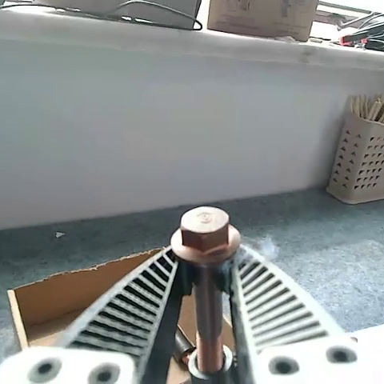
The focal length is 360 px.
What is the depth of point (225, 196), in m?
0.624
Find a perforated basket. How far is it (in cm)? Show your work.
Pixel: (370, 153)
Endpoints: (363, 202), (382, 124)
Apparent span = √((382 − 363)² + (202 − 124)²) = 80 px
Actual span ≈ 15.3 cm
Depth = focal length × actual span ÷ apparent span = 360 × 15.3 ÷ 80 = 68.8 cm
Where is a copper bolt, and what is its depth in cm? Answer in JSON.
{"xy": [207, 307], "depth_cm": 12.5}
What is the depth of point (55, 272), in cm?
41.2
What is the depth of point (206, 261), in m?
0.115
